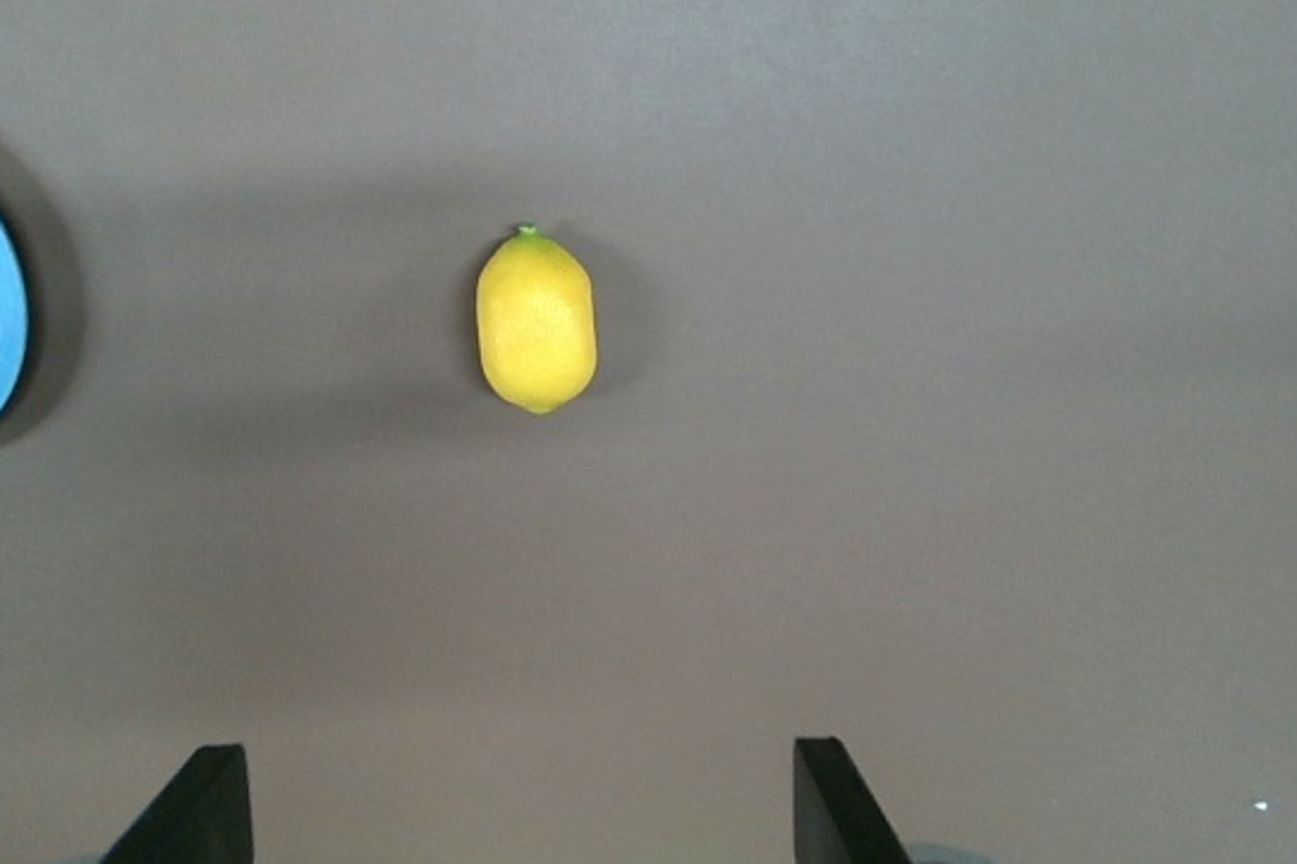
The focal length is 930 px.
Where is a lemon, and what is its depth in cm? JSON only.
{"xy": [534, 286], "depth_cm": 43.7}
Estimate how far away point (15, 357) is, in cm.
46.8
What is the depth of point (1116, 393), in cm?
51.4
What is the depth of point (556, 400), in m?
0.458
